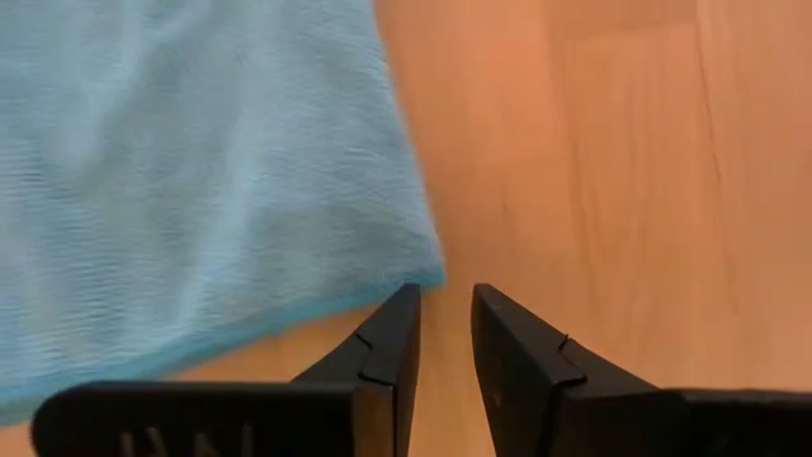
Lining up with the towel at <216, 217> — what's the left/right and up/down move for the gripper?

6 centimetres to the left / 2 centimetres up

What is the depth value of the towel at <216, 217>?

12 centimetres

